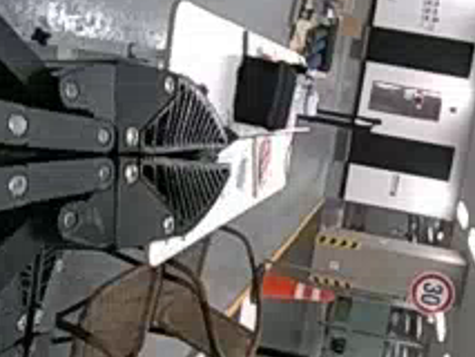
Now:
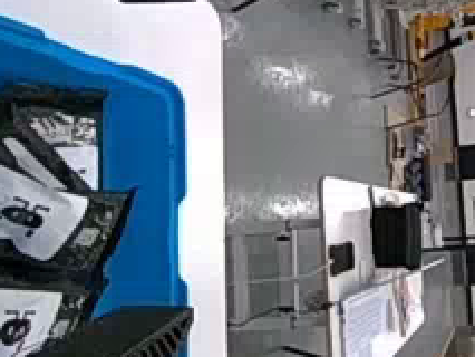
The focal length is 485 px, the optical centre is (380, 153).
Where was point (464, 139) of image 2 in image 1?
[380, 20]
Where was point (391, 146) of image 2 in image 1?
[298, 3]
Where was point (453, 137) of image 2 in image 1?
[369, 14]
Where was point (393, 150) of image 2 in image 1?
[300, 9]
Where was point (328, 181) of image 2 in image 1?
[186, 8]
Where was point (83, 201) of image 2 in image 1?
out of view
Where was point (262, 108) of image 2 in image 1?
out of view
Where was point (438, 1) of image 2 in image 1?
out of view
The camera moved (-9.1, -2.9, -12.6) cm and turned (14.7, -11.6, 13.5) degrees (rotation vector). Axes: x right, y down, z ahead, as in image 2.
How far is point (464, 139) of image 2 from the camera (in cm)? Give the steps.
In image 1: (380, 20)
Lens distortion: small
With the camera's turn undone = (380, 20) rotated by (-14.7, 11.6, -13.5) degrees = (461, 138)
Parallax in x = 461 - 464 = -3 px, too small to triangulate
Depth ~ 791.1 cm
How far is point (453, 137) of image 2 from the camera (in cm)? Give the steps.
In image 1: (369, 14)
Lens distortion: small
With the camera's turn undone = (369, 14) rotated by (-14.7, 11.6, -13.5) degrees = (449, 135)
Parallax in x = 449 - 453 = -4 px, too small to triangulate
Depth ~ 797.0 cm
